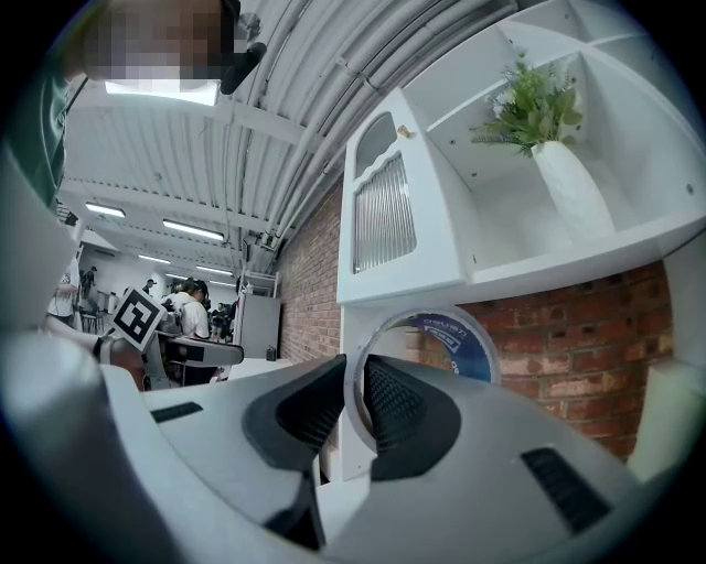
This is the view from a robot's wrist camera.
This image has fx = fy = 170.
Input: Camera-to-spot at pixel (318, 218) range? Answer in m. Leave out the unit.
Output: 1.79
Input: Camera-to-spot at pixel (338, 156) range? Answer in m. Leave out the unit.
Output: 1.27
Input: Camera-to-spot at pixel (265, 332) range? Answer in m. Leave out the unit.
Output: 2.08
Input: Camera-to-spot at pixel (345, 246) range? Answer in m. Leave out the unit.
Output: 0.43
